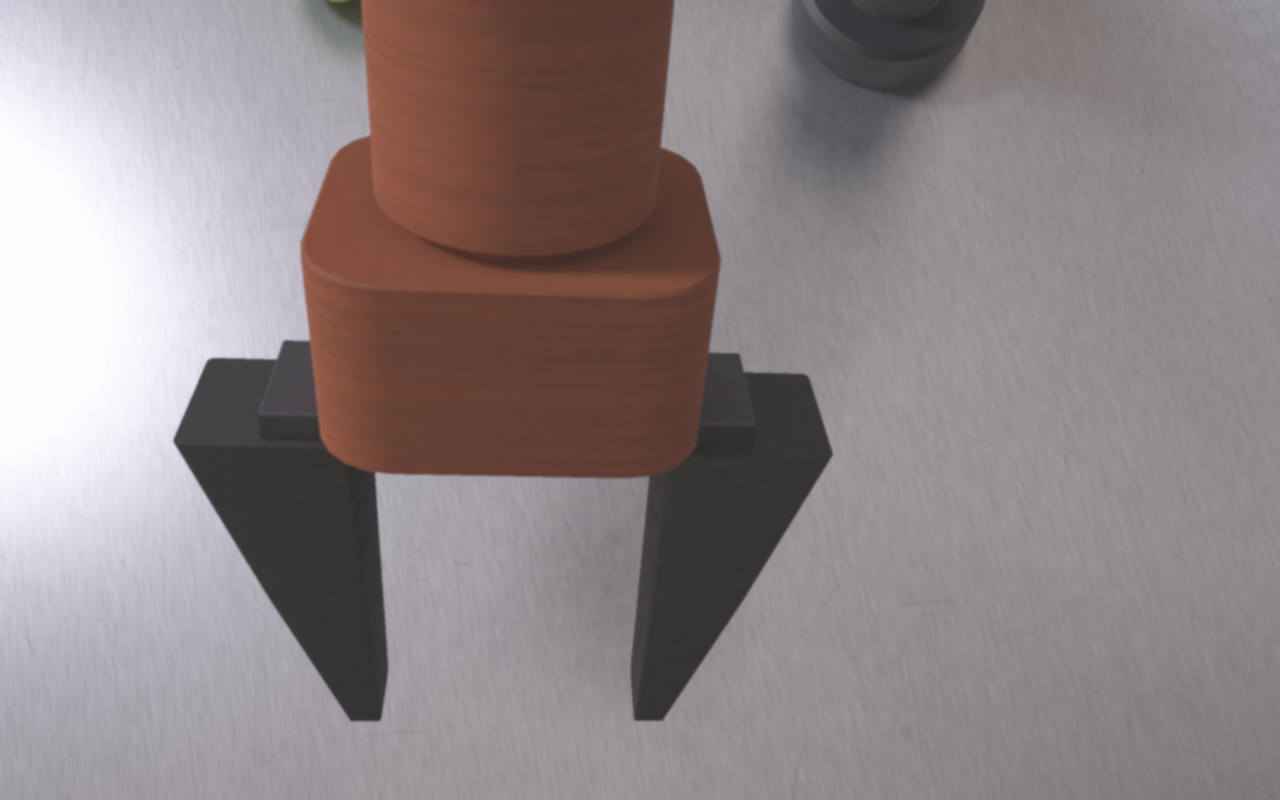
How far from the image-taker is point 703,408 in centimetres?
20.7

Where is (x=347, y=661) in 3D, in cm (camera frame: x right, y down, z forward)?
(-6.1, 5.5, 23.8)

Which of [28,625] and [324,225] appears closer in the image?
[324,225]

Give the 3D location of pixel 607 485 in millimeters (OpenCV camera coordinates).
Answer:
(-16, 43, 577)

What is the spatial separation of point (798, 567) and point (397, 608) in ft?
0.655

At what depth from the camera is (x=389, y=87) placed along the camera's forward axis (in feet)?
0.527

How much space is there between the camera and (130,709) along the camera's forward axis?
0.553 meters

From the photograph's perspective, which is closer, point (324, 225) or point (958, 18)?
point (324, 225)

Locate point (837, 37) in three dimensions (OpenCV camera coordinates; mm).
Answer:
(103, -190, 596)

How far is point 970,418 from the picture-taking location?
22.96 inches

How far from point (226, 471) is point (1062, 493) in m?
0.471

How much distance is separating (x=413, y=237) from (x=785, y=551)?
1.375 ft

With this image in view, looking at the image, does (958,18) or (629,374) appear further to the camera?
(958,18)

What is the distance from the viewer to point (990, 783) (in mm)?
543

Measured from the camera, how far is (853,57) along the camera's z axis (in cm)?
60.1

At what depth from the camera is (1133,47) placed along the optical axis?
0.630 metres

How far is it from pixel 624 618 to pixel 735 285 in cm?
18.2

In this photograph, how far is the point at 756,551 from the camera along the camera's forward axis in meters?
0.223

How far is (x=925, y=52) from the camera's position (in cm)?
59.4

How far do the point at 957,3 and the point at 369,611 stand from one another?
497 mm

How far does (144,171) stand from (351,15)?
0.467 ft
